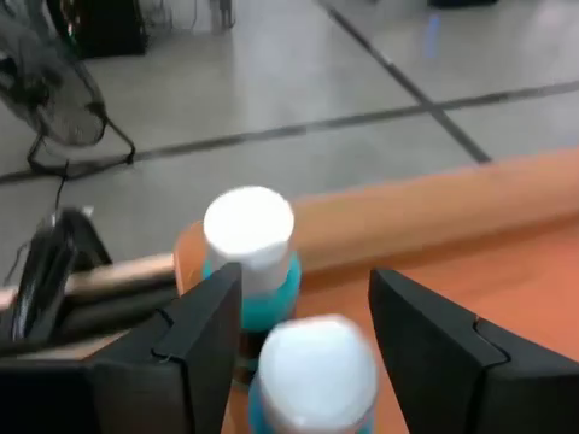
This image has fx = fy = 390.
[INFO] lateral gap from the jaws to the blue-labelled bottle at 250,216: 1.6 centimeters to the left.
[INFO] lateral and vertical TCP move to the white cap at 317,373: 0.0 centimeters to the right / 0.4 centimeters down.
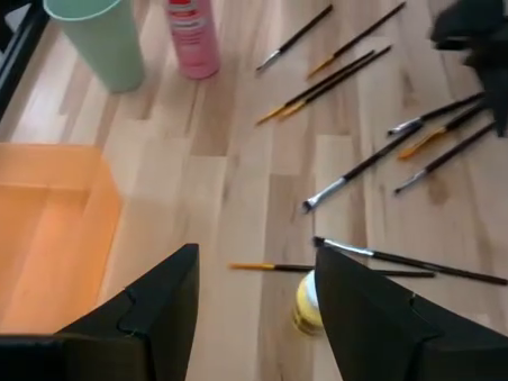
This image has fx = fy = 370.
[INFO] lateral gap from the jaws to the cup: 13.2 centimeters to the left.
